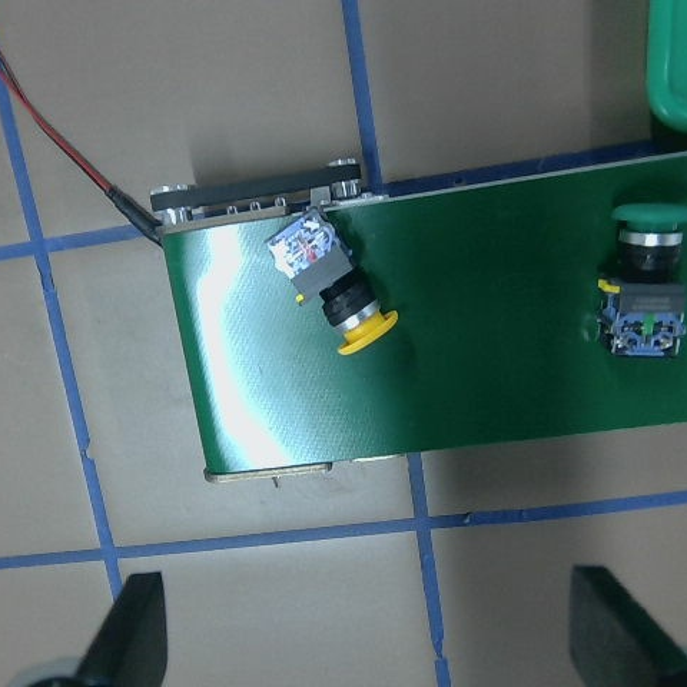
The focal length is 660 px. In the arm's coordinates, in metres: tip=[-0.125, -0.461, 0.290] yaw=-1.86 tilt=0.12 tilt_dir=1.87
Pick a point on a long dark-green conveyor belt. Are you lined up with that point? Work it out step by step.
Long dark-green conveyor belt: at (493, 357)
Where the gripper would land: (372, 374)
Error right in the picture: about 0.068 m
Error up in the picture: about 0.009 m
Picture right, in the arm's axes = (cos(yaw), sin(yaw)) = (cos(-1.86), sin(-1.86)) = (-0.285, -0.958)
Picture up, in the arm's axes = (-sin(yaw), cos(yaw)) = (0.958, -0.285)
Move = error right * picture right + error up * picture up = 0.068 * (-0.285, -0.958) + 0.009 * (0.958, -0.285) = (-0.011, -0.068) m
Goal = tip + move = (-0.125, -0.461) + (-0.011, -0.068) = (-0.136, -0.529) m
Length of the move = sqrt((-0.011)^2 + (-0.068)^2) = 0.069 m
Lined up (within 0.02 m)? 0.069 >= 0.02, so no
